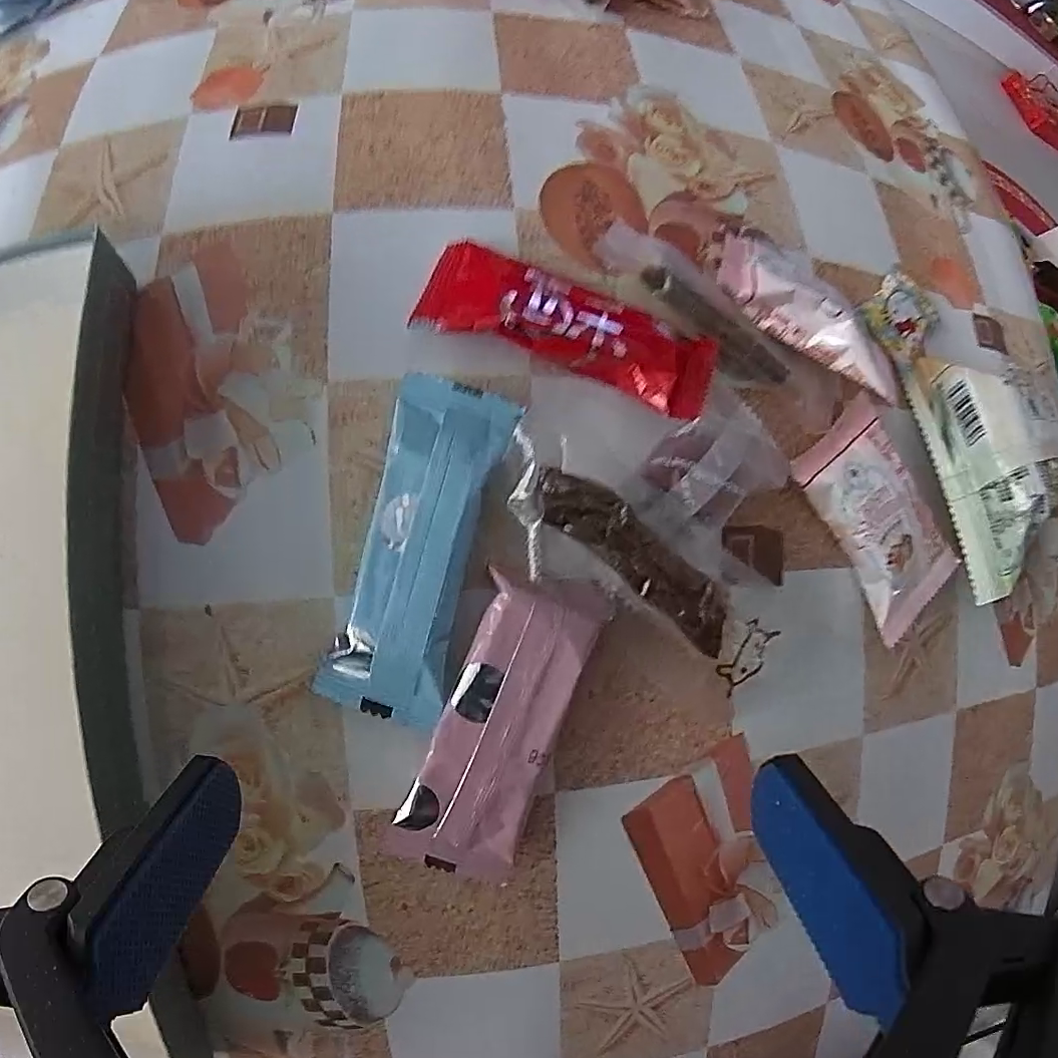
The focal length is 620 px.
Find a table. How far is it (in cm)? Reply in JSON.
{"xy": [409, 153], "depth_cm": 17.8}
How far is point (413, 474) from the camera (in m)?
0.17
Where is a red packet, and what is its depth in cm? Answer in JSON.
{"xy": [571, 330], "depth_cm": 17.2}
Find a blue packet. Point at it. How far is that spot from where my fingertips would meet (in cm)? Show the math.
Where the fingertips would meet: pixel (495, 747), depth ≈ 13.1 cm
Blue packet: pixel (413, 545), depth ≈ 16.7 cm
Ahead = object depth − fingertip depth = 16.7 − 13.1 = 3.6 cm
Right of the fingertips ≈ -2.2 cm
Down from the fingertips ≈ -4.6 cm
Straight-line distance = √(ahead² + right² + down²) = √(3.6² + (-2.2)² + (-4.6)²) = 6.2 cm
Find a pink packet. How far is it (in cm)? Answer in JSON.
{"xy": [501, 736], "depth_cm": 17.2}
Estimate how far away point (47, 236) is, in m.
0.15
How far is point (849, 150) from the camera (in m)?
0.21
